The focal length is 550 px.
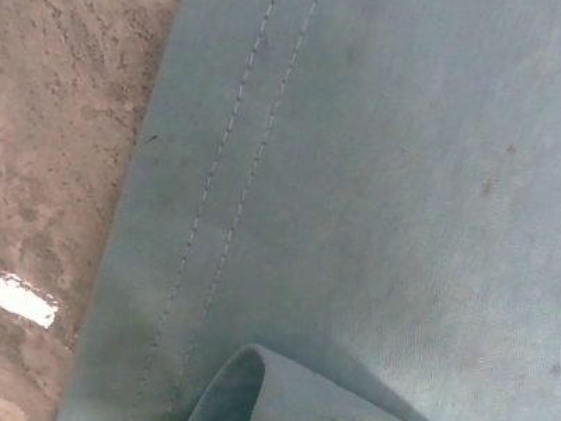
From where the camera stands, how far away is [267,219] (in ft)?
0.326

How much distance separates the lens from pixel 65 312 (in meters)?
0.098

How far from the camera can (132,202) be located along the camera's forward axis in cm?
9.4

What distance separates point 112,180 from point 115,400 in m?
0.043

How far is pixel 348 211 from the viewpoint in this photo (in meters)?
0.101

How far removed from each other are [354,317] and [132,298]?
42 mm

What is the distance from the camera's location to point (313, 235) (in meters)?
0.101

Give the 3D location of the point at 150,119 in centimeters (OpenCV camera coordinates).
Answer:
(-2.2, -1.5, 9.2)

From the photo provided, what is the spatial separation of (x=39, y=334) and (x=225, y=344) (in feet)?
0.114

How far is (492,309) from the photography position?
0.110 m

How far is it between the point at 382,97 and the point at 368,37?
0.033 feet

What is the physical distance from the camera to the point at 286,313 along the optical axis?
10.4cm

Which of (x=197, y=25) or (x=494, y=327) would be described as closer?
(x=197, y=25)

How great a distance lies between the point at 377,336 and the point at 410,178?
3.1 centimetres

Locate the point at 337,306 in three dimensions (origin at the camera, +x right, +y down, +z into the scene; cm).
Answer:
(1.1, 1.8, 10.5)

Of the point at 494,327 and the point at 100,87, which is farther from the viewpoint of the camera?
the point at 494,327

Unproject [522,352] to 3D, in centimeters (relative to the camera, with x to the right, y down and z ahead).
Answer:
(5.0, 2.9, 11.3)

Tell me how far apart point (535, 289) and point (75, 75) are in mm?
94

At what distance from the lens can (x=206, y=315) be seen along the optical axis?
10.2 centimetres

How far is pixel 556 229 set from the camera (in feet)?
0.354
